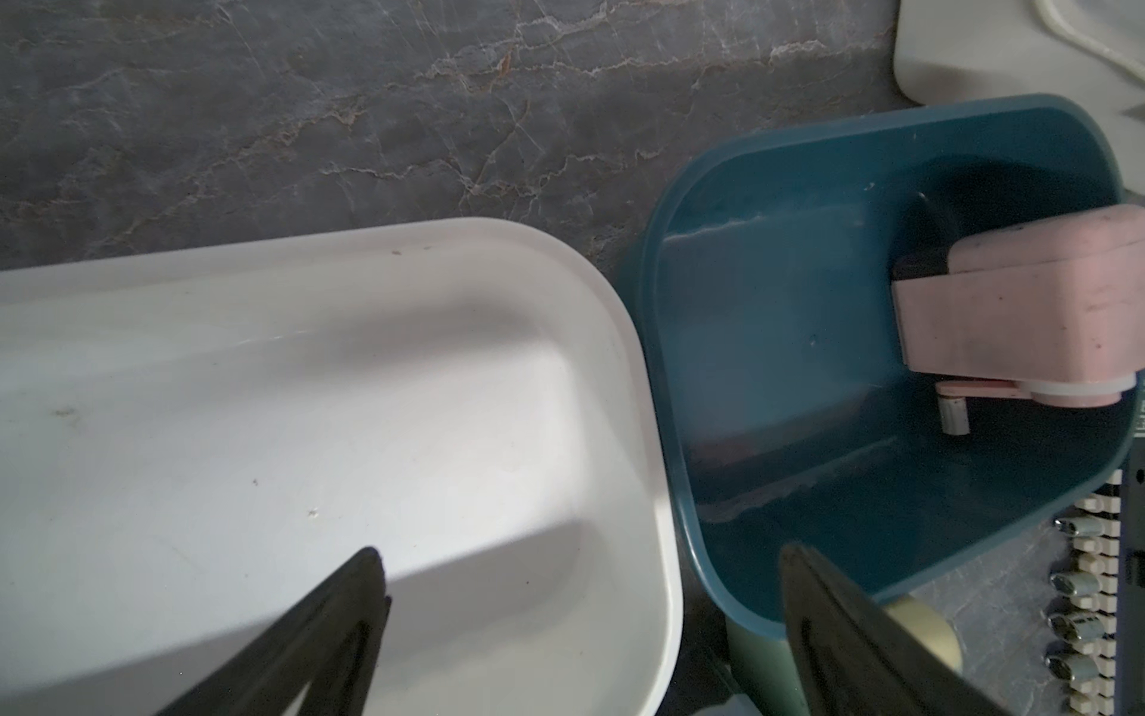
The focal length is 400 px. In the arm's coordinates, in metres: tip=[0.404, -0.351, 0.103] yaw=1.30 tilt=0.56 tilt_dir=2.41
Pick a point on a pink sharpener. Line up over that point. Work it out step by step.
Pink sharpener: pixel (1027, 317)
Going straight down, the gripper lands at: (525, 474)
Offset right in the picture ~ 0.207 m
Offset up in the picture ~ 0.065 m
Picture right, in the arm's axes = (cos(yaw), sin(yaw)) = (cos(1.30), sin(1.30)) = (0.267, 0.964)
Picture up, in the arm's axes = (-sin(yaw), cos(yaw)) = (-0.964, 0.267)
Move = offset right * picture right + offset up * picture up = 0.207 * (0.267, 0.964) + 0.065 * (-0.964, 0.267) = (-0.007, 0.217) m
Goal = tip + move = (0.404, -0.351) + (-0.007, 0.217) = (0.397, -0.134) m
Length of the move = sqrt((-0.007)**2 + 0.217**2) = 0.217 m
Already lined up (within 0.02 m)? 0.217 >= 0.02, so no
